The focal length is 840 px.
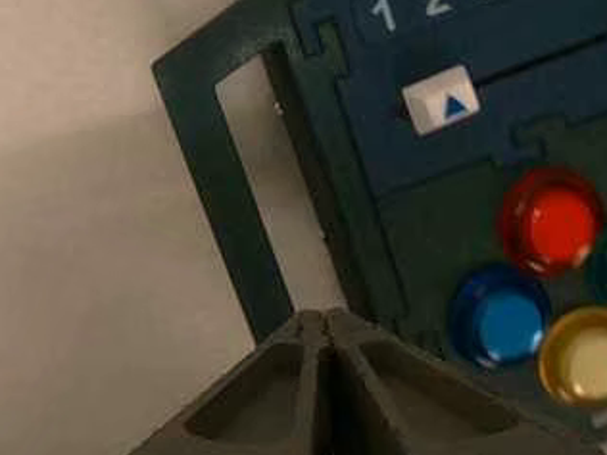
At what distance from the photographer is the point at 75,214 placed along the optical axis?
320 mm

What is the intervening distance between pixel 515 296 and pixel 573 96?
0.203ft

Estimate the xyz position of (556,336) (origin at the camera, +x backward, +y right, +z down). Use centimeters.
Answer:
(-26.3, 7.8, 3.4)

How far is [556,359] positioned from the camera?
0.26m

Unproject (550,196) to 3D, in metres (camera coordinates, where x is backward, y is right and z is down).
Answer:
(-0.246, 0.072, -0.009)

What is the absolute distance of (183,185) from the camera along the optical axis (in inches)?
12.76

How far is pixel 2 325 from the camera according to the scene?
32.6 cm

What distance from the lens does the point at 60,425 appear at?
340mm

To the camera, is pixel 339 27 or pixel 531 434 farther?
pixel 339 27

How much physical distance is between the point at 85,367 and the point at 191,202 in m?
0.08

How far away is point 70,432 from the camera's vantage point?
0.34 meters

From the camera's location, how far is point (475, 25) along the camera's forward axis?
0.24 m

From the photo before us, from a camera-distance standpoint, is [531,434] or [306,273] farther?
[306,273]

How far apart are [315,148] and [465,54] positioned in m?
0.05

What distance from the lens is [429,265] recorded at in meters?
0.25

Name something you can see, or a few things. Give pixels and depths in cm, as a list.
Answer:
- bottom slider (438,98): 22.6 cm
- blue button (500,317): 25.2 cm

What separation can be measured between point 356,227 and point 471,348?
52 millimetres

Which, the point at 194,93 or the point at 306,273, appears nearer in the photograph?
the point at 194,93
